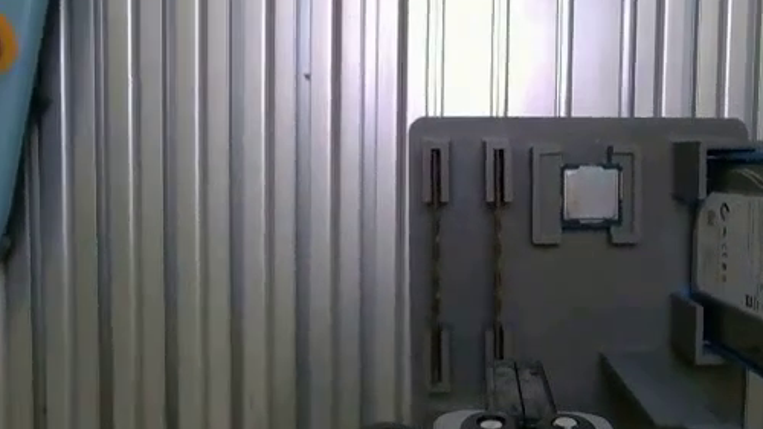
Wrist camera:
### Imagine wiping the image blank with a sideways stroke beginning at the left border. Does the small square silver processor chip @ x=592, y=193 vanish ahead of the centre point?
no

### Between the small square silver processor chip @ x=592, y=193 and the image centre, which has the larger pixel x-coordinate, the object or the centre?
the object

